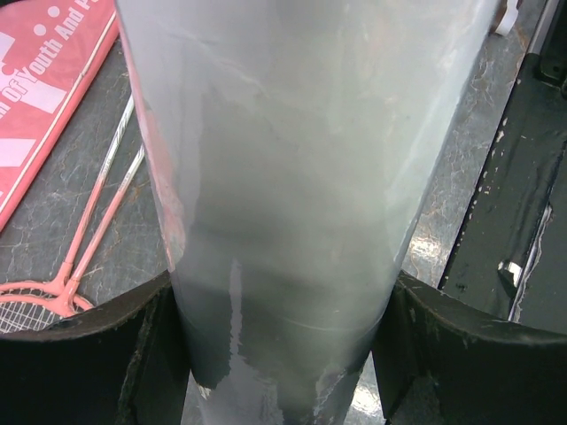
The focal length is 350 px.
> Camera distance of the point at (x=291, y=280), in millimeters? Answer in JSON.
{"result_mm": 75}
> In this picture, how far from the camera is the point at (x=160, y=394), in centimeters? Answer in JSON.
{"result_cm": 9.4}
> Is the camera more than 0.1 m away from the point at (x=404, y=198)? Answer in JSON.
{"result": false}
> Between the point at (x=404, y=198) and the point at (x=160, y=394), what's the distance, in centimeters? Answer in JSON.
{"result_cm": 8.2}
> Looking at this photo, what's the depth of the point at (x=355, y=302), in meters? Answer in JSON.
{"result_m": 0.084}
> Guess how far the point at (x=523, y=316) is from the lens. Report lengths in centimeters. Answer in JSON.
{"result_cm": 30.1}
